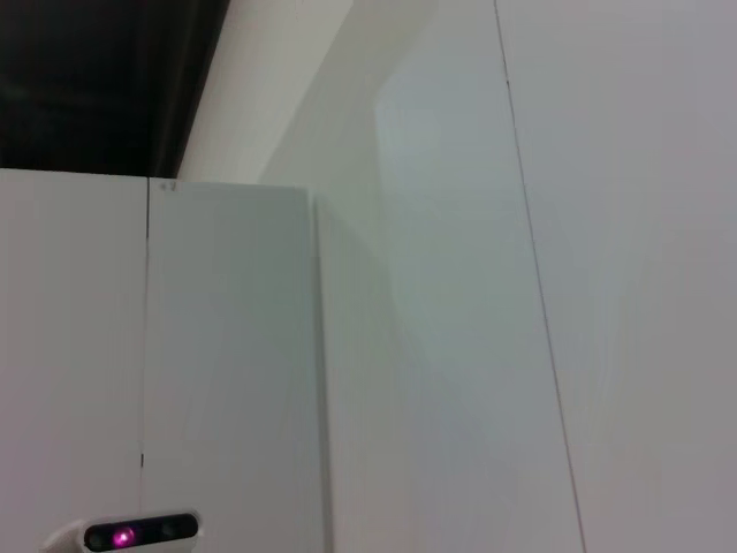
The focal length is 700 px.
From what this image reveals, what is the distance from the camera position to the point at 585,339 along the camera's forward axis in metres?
0.641

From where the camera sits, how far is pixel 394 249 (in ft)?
3.394

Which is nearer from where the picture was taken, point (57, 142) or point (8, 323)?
point (8, 323)

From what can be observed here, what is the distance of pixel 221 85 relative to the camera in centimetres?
229.6

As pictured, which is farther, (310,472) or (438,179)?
(310,472)

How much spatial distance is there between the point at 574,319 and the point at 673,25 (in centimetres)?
26.3

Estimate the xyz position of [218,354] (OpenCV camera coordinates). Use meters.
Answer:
(-0.293, 0.141, 1.293)

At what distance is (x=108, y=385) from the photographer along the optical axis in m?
1.220

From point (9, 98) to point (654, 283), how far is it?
332.6 centimetres

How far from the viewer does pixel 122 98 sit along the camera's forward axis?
3.270 m

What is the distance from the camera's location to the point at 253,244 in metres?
1.370

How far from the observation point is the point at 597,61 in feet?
2.087

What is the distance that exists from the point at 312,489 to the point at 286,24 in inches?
40.70

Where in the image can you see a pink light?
(124,536)

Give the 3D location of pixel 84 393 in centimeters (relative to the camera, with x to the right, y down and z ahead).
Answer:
(-49.9, 19.7, 120.3)

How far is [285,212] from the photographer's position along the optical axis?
1405mm

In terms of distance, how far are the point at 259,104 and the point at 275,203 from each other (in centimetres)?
53.2

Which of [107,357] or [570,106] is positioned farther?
[107,357]
